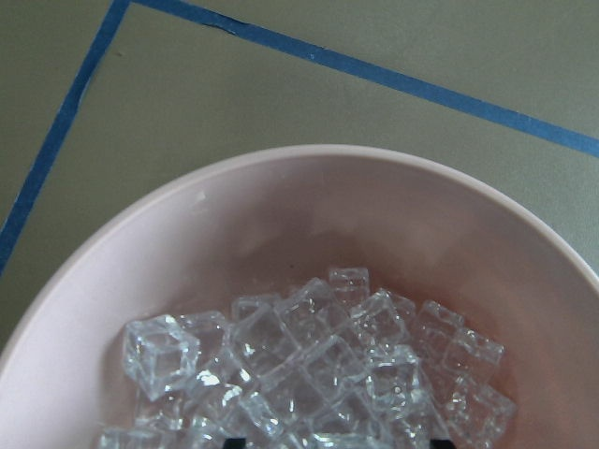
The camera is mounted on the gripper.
Q: From the camera's point of view, is pixel (409,332) or pixel (418,162) farther away?
A: pixel (409,332)
